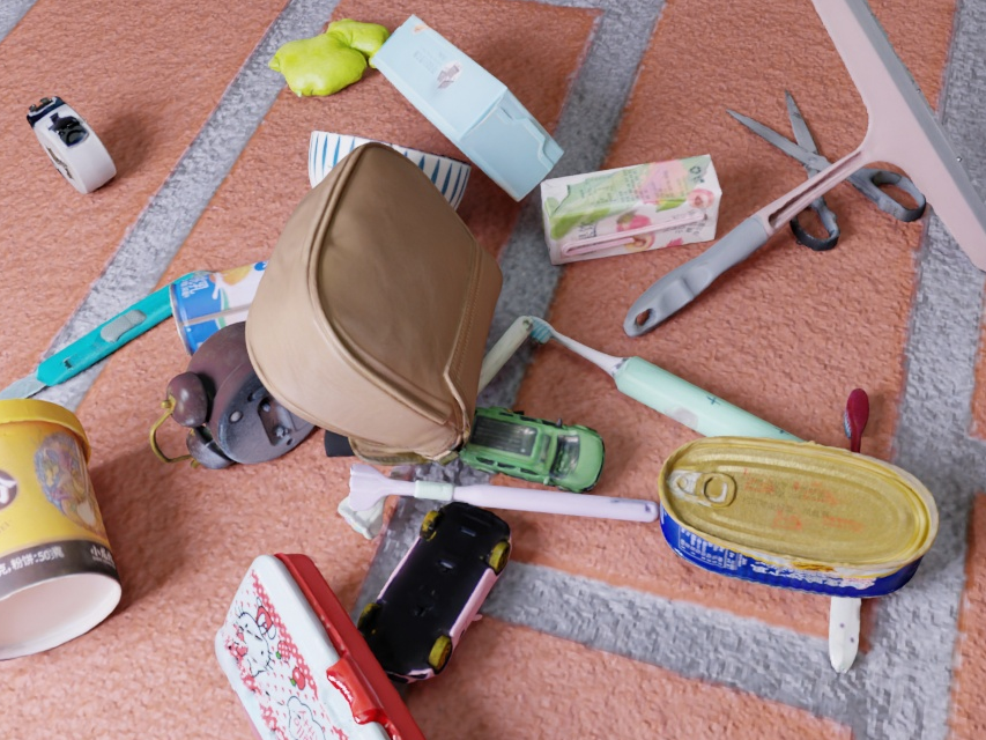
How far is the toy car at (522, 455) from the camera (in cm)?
65.3
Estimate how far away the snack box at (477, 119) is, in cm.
78.3
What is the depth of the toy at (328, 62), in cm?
90.0
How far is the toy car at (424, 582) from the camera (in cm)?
61.0
